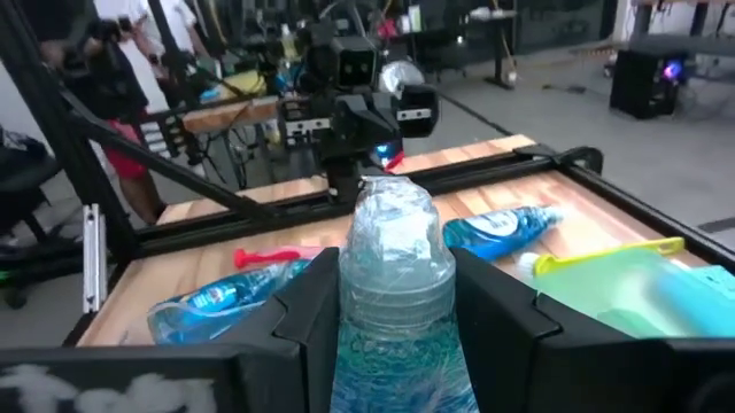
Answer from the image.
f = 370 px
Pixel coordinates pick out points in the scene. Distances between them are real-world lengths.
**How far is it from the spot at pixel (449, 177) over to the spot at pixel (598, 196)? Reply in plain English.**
0.227 metres or so.

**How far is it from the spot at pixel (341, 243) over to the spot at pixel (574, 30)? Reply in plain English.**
4.869 metres or so.

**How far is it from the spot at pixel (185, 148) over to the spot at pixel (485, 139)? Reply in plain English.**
2.085 metres or so.

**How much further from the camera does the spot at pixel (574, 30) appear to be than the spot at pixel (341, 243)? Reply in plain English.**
3.685 metres farther.

